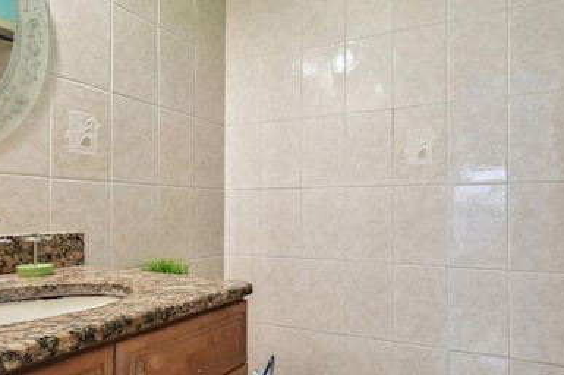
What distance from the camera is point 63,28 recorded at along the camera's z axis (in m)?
1.27

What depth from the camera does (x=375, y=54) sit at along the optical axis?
1.58 meters

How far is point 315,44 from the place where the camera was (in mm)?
1704

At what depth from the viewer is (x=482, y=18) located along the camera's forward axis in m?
1.39

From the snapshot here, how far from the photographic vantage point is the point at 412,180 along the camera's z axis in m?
1.48

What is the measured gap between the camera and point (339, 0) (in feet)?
5.48

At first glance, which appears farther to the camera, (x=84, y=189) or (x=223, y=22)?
(x=223, y=22)

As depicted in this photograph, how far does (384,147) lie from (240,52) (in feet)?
2.68

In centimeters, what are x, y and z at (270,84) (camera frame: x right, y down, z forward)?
(-4, -45, 180)

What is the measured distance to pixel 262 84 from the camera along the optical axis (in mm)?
1822

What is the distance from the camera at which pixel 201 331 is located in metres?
0.81

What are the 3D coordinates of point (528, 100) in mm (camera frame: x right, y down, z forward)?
(829, -291, 1303)

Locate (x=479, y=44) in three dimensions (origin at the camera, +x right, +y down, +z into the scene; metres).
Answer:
(0.70, -0.50, 1.39)

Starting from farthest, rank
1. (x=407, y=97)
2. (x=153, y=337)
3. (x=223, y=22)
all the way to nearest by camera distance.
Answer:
(x=223, y=22) > (x=407, y=97) > (x=153, y=337)

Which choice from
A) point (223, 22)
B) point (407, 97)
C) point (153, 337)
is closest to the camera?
point (153, 337)

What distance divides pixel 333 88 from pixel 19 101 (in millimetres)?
1052

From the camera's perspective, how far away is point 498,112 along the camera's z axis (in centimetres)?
134

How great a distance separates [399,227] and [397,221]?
23 millimetres

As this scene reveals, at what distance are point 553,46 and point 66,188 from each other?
1.60m

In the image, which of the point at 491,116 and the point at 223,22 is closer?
the point at 491,116

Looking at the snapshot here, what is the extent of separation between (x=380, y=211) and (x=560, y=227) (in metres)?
0.60

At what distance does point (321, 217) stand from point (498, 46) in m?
0.90
